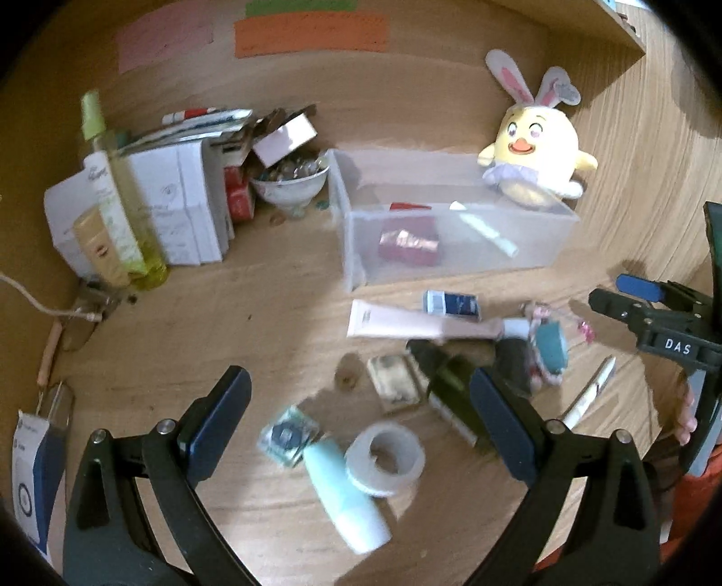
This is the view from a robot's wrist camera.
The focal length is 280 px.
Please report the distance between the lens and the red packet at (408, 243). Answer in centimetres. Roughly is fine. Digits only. 22
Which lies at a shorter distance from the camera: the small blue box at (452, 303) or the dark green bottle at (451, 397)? dark green bottle
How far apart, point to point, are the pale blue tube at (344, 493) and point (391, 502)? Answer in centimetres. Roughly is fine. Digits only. 3
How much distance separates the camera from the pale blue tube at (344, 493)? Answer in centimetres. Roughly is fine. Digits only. 12
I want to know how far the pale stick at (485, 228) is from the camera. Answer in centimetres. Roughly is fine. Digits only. 22
